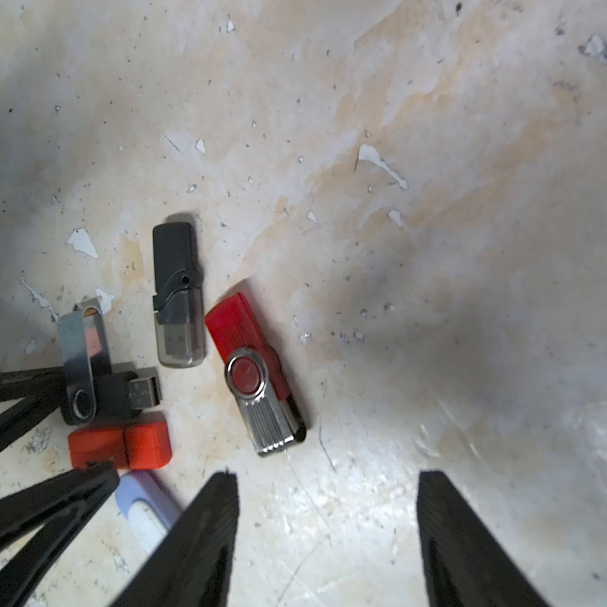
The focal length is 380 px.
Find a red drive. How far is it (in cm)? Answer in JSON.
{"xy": [256, 378], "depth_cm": 13.3}
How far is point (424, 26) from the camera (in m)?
0.119
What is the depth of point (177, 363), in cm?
15.1
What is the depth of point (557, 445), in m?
0.108
